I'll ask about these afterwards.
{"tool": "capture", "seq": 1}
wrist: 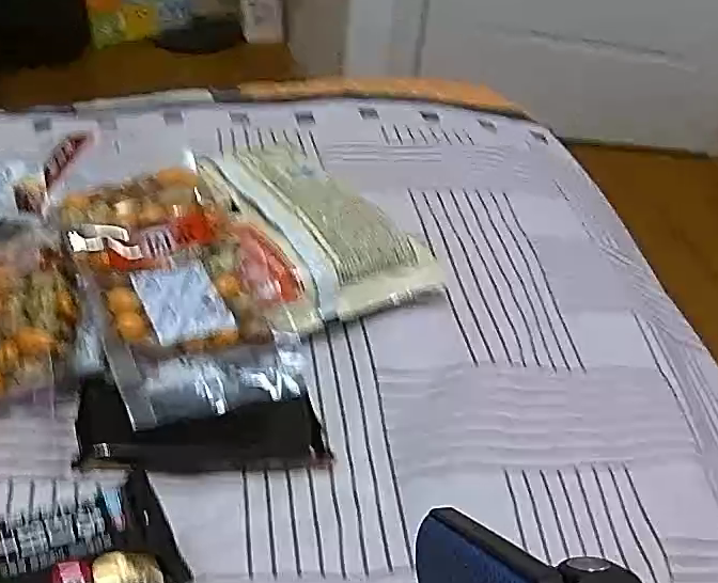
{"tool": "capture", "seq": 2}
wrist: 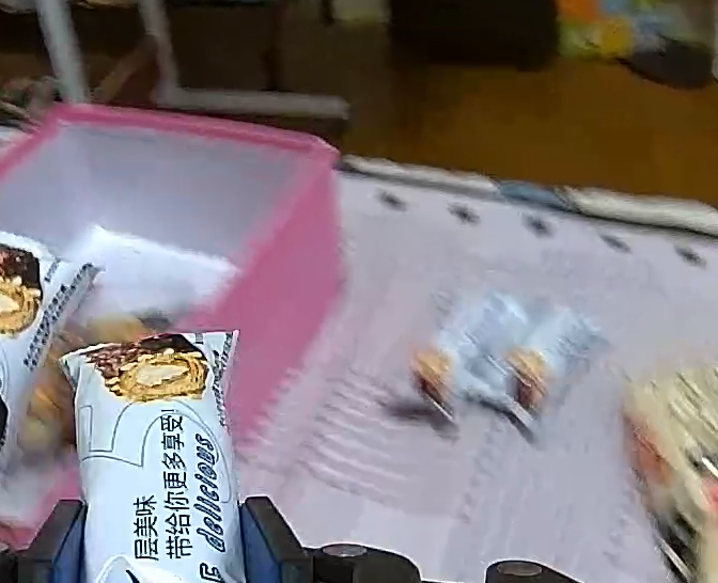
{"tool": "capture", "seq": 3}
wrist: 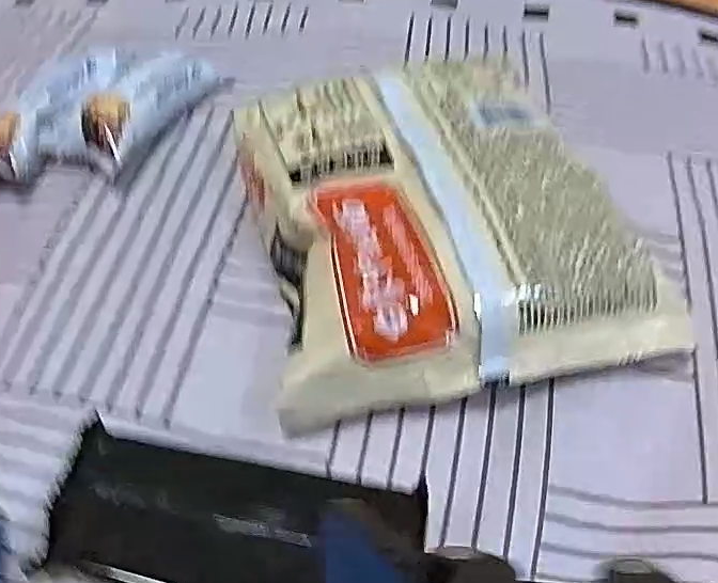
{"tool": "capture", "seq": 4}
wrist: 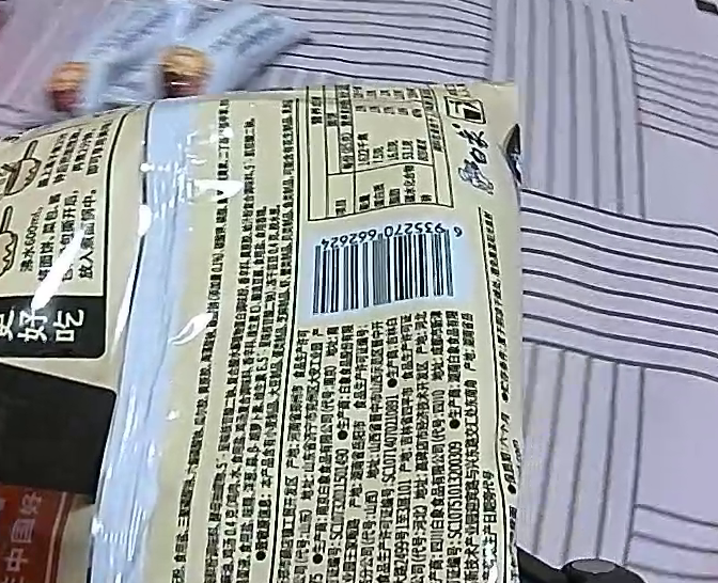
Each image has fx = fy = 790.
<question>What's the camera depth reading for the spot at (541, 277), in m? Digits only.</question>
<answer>0.274</answer>
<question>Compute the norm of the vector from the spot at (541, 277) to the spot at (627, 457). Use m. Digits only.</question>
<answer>0.070</answer>
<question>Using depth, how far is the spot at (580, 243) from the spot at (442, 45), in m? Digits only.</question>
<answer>0.119</answer>
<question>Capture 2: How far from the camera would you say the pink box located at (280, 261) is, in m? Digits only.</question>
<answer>0.399</answer>
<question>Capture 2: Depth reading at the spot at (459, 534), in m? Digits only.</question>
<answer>0.375</answer>
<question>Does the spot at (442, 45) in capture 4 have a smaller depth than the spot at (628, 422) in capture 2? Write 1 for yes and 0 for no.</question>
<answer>1</answer>
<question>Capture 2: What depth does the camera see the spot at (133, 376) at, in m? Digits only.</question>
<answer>0.138</answer>
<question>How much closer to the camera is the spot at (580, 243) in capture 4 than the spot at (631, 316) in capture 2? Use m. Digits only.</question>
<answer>0.202</answer>
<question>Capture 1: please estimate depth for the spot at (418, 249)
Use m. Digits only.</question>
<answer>0.494</answer>
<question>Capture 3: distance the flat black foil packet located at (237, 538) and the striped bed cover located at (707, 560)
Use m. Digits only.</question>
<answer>0.161</answer>
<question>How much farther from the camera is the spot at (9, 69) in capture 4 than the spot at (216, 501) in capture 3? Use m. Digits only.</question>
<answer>0.098</answer>
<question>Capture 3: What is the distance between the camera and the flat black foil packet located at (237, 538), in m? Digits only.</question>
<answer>0.234</answer>
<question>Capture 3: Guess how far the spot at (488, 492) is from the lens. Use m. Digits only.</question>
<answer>0.260</answer>
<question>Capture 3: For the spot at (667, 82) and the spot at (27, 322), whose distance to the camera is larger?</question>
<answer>spot at (667, 82)</answer>
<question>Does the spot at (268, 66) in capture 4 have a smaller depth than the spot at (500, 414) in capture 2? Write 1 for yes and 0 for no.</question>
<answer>1</answer>
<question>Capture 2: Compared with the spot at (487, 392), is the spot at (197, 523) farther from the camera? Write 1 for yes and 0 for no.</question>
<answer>0</answer>
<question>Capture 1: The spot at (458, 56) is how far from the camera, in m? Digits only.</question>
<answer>1.558</answer>
